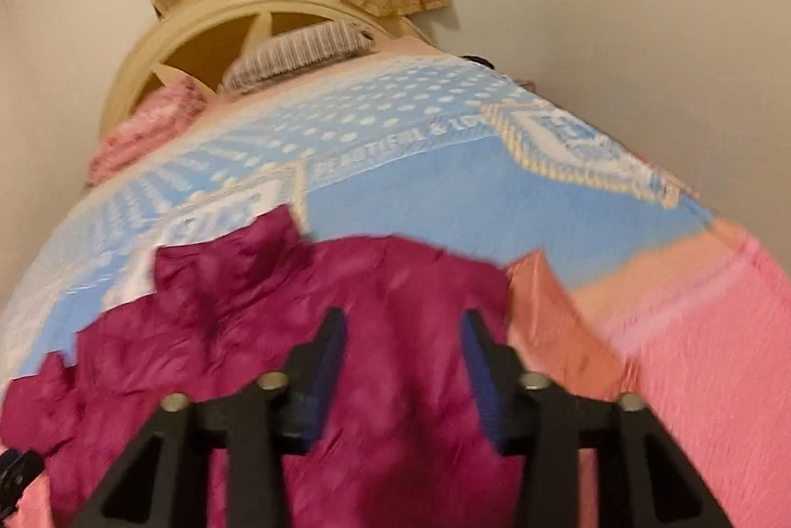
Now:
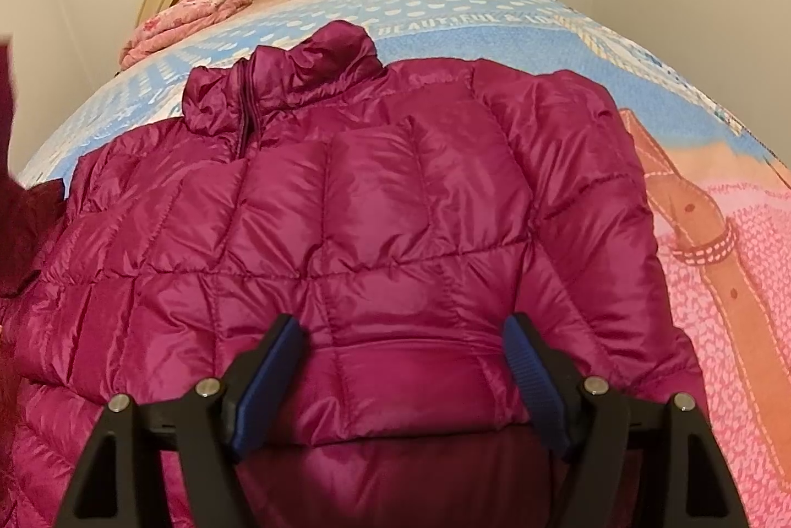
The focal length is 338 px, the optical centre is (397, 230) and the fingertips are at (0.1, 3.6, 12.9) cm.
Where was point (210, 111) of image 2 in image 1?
[177, 304]
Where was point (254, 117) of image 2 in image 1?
[212, 321]
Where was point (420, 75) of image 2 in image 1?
[341, 263]
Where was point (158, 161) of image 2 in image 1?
[146, 347]
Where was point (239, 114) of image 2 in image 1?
[200, 317]
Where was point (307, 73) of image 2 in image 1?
[245, 276]
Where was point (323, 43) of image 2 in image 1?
[253, 245]
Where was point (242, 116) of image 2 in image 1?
[202, 319]
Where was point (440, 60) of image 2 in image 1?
[356, 241]
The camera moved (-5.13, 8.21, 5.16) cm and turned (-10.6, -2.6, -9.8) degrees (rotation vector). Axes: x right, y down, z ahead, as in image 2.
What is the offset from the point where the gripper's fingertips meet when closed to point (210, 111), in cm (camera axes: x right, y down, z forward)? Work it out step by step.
Same point in image 1: (177, 304)
Lens distortion: too large to triangulate
Estimated depth ~ 23.7 cm
Right of the camera ~ -15.5 cm
Down from the camera ~ -9.9 cm
From the fingertips = (right, down, depth) - fingertips = (-15.5, -9.9, 23.7) - (0.1, 3.6, 12.9) = (-15.6, -13.5, 10.8) cm
Between the fingers? no
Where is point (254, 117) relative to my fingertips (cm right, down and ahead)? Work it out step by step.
Same point in image 1: (212, 321)
Lens distortion: too large to triangulate
Estimated depth ~ 21.6 cm
Right of the camera ~ -10.2 cm
Down from the camera ~ -8.1 cm
From the fingertips = (right, down, depth) - fingertips = (-10.2, -8.1, 21.6) - (0.1, 3.6, 12.9) = (-10.3, -11.7, 8.7) cm
Between the fingers? no
